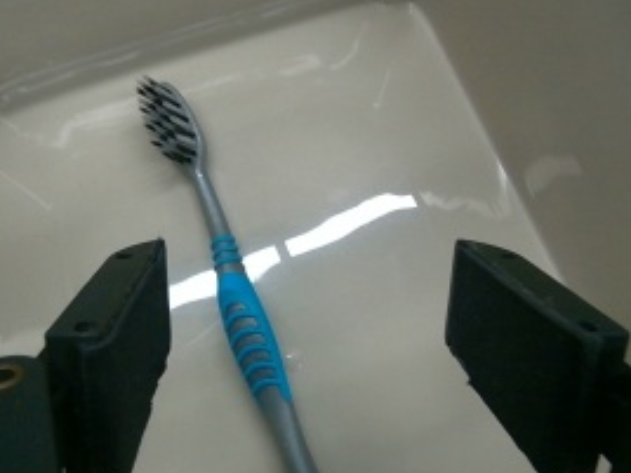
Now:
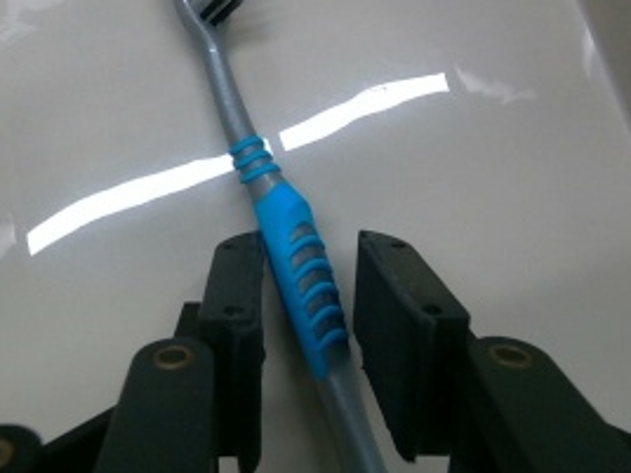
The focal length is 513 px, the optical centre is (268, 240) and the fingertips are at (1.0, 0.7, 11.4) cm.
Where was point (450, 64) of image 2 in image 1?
[416, 187]
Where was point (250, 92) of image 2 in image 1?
[238, 205]
